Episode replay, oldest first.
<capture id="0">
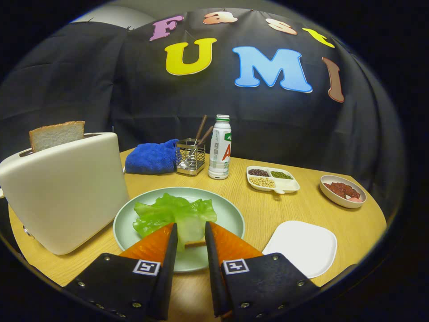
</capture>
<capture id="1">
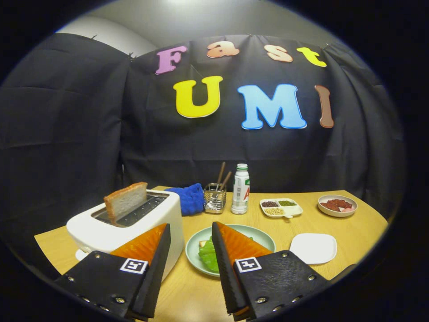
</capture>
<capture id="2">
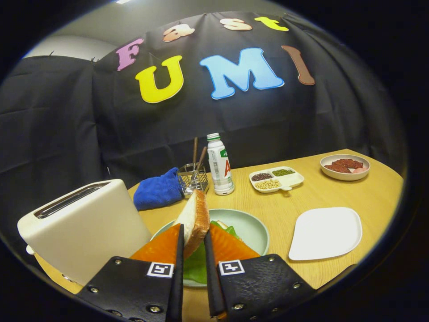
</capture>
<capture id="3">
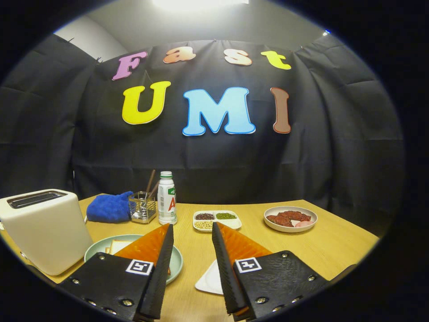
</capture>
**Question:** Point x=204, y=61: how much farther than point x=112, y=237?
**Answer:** 45.6 centimeters

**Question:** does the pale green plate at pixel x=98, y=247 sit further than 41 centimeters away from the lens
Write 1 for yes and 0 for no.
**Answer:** 0

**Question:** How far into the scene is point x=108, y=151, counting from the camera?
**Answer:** 67.7 centimeters

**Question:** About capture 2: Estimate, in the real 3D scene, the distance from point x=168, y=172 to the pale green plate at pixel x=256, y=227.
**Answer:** 37.4 centimeters

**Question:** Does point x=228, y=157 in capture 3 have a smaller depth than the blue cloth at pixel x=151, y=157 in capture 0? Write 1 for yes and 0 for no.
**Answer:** 0

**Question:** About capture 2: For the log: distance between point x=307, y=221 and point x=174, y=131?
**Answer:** 67.4 centimeters

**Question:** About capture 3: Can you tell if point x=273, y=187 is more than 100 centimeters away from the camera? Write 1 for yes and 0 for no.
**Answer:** 0

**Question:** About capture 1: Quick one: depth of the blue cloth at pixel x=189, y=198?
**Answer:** 51.3 centimeters

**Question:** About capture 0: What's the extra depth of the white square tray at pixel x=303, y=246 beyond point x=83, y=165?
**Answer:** 3.5 centimeters

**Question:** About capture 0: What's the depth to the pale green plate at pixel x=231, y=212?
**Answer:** 23.9 centimeters

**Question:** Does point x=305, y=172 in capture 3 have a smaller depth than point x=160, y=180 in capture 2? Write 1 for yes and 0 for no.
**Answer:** 0

